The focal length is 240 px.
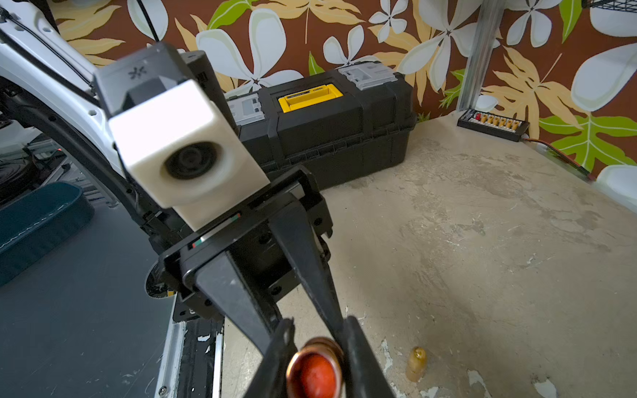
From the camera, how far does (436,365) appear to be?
31.6 centimetres

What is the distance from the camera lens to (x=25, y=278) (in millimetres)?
498

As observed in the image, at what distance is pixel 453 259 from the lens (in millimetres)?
408

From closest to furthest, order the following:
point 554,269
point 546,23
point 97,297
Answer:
point 554,269 < point 97,297 < point 546,23

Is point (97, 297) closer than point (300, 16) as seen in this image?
Yes

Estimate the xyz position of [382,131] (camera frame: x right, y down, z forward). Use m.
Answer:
(0.130, -0.129, 0.495)

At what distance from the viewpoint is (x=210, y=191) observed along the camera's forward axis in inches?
4.03

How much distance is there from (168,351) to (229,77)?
504mm

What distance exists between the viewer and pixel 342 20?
0.535 metres

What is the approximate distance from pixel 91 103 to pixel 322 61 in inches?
18.78

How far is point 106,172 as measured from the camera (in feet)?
1.005

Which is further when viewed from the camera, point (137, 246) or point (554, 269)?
point (137, 246)

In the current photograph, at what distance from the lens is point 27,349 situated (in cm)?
40.0

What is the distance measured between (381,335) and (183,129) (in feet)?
1.185

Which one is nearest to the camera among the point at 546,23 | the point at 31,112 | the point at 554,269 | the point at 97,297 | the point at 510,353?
the point at 31,112

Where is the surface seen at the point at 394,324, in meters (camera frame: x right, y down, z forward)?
(0.108, 0.166, 0.354)

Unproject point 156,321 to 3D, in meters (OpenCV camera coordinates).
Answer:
(-0.266, 0.187, 0.403)

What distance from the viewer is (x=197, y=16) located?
465mm

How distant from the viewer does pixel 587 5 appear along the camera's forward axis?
42.2 centimetres

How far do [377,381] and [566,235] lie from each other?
524mm

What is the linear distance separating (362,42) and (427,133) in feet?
0.908

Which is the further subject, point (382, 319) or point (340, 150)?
point (340, 150)

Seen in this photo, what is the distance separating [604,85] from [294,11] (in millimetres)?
606
